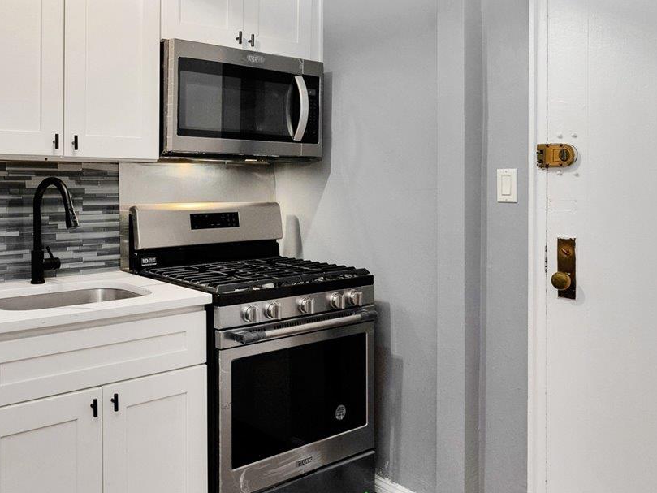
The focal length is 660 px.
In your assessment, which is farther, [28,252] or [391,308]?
[391,308]

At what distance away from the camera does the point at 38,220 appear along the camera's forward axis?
2308 mm

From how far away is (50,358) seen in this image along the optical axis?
1873mm

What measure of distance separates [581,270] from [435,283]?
58 cm

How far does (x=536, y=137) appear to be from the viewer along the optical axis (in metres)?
2.36

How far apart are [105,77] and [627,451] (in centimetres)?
209

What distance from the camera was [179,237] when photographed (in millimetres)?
2802

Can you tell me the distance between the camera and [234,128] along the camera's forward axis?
8.86ft

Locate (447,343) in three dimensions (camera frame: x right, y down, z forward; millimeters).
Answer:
(412, 339, 2605)

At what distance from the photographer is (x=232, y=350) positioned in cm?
233

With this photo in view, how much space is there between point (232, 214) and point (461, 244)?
105 centimetres

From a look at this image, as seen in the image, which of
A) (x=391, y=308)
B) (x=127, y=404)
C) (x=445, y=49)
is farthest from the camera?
(x=391, y=308)

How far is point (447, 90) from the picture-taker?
2.48 metres

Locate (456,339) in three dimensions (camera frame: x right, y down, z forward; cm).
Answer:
(44, 32, 257)

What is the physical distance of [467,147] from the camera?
2.46 m

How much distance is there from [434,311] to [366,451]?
64cm

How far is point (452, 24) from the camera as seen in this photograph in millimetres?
2429

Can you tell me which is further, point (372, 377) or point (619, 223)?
point (372, 377)

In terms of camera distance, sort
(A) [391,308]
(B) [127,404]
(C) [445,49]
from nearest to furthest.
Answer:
(B) [127,404], (C) [445,49], (A) [391,308]

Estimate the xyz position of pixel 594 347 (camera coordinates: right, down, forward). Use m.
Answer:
(0.81, 0.29, 2.30)

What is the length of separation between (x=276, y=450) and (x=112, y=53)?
1.57 meters

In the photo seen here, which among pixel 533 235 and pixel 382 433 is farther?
pixel 382 433

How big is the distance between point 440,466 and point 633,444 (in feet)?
2.32
